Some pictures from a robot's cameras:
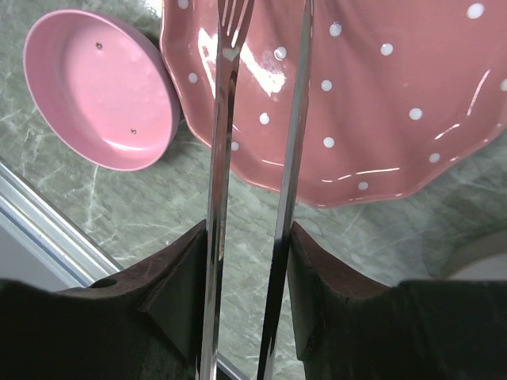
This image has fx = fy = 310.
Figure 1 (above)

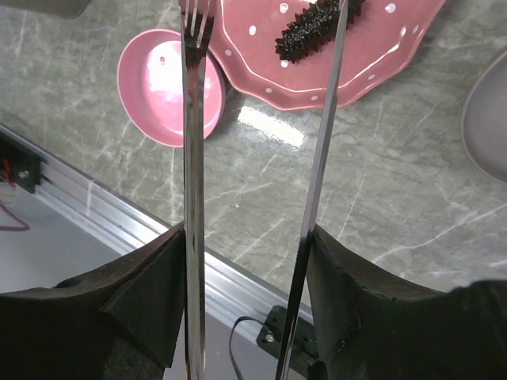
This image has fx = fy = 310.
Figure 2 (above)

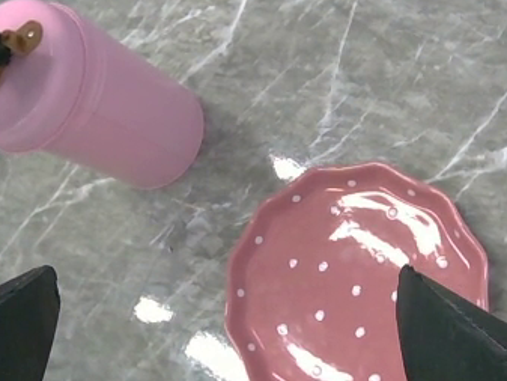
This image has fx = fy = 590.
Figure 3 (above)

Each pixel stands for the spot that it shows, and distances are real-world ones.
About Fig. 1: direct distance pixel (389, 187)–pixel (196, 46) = 0.148 m
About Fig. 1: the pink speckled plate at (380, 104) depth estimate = 0.174 m
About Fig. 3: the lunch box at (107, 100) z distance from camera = 0.423 m
